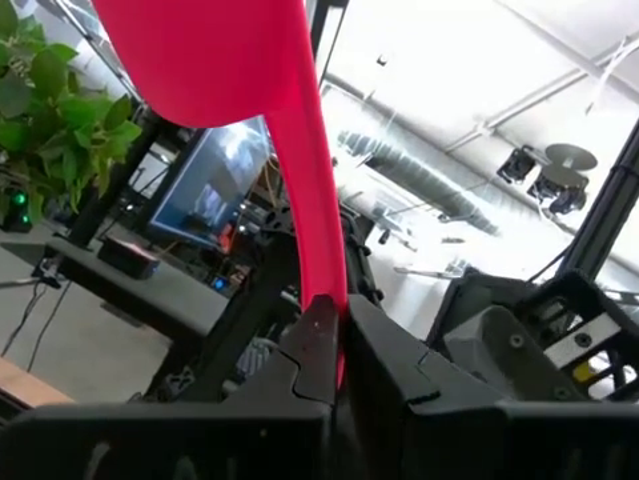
**Please report the distance between the lens and the red measuring cup @ (220, 60). Answer in m. Leave out the unit.**
0.09

**In three-dimensional space, how far apart are the red measuring cup @ (220, 60) and the spot at (285, 258) (m)? Leave out the unit.**
0.42

**Judging by depth only, is the spot at (511, 151) nearer to the viewer than the spot at (285, 258)?**
No

